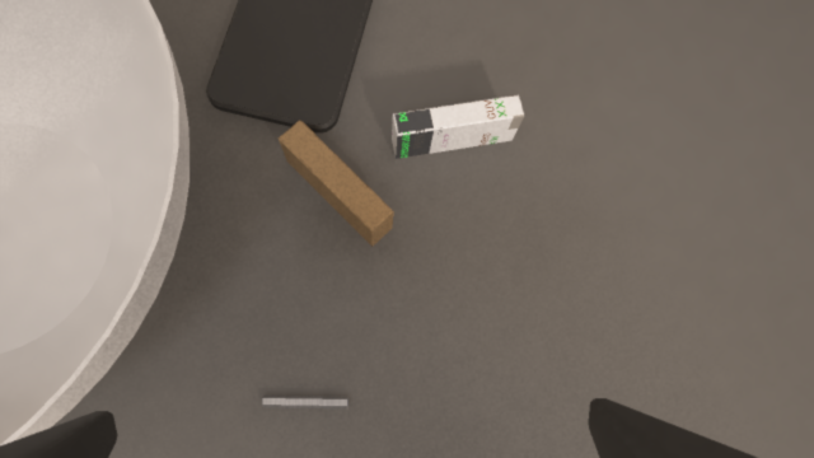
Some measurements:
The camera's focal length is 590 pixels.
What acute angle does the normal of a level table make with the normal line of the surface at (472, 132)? 90 deg
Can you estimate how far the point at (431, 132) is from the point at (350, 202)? 5.5 cm
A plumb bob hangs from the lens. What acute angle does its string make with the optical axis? 16 deg
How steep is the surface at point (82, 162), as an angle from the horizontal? 1 deg
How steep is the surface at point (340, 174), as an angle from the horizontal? 0 deg
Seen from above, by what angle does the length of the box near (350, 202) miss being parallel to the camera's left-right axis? 45 deg
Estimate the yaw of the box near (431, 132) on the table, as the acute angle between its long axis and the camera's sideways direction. 11 deg
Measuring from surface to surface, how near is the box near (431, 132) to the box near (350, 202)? 2.9 cm
